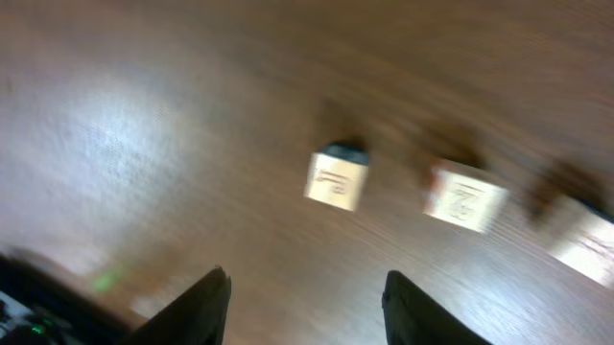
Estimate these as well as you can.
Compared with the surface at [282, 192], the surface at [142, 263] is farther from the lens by 6.6 centimetres.
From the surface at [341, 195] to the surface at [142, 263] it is 22.0 centimetres.
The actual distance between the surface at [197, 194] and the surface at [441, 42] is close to 21.0 centimetres.
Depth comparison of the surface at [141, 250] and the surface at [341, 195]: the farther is the surface at [141, 250].
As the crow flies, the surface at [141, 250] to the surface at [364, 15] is 28.0 centimetres.
